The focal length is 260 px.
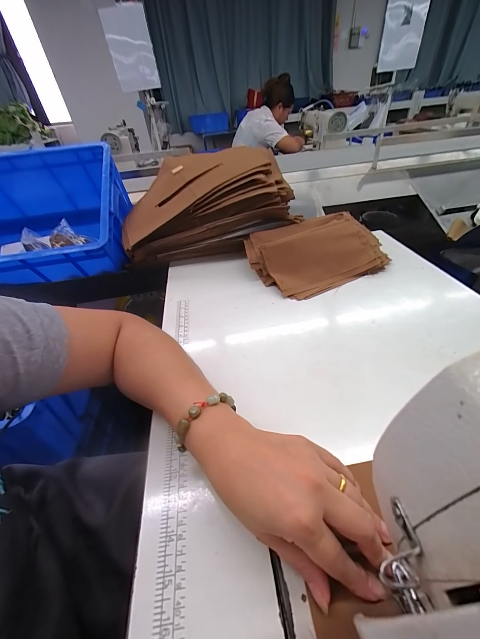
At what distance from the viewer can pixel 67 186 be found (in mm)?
742

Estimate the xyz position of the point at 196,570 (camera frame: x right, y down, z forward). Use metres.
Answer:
(-0.035, 0.203, 0.209)

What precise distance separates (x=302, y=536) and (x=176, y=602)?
11.5 cm

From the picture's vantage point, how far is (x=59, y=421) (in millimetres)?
597

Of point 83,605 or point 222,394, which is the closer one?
point 222,394

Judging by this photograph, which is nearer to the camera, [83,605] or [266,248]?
[83,605]

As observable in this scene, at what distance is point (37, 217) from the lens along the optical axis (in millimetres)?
805

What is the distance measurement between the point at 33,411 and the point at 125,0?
5.759ft

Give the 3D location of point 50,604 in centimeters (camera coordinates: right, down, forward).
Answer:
(-21.2, 32.0, 29.1)

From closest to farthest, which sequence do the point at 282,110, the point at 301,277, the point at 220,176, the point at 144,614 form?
the point at 144,614 → the point at 301,277 → the point at 220,176 → the point at 282,110

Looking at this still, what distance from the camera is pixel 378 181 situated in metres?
0.910

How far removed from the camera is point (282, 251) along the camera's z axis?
50.4cm

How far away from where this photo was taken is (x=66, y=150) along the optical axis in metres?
0.660

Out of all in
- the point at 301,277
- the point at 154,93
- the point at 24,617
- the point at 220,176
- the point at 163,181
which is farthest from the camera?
the point at 154,93

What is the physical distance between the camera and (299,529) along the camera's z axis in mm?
174

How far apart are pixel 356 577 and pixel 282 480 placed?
83mm

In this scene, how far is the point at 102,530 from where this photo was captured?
298 millimetres

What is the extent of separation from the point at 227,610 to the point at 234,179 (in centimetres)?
62.0

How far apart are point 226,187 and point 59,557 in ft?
2.091

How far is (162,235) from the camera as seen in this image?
56.9 cm

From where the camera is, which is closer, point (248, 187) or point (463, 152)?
point (248, 187)

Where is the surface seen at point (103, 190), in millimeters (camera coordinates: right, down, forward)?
(-318, -300, 604)

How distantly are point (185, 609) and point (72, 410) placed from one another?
588 mm
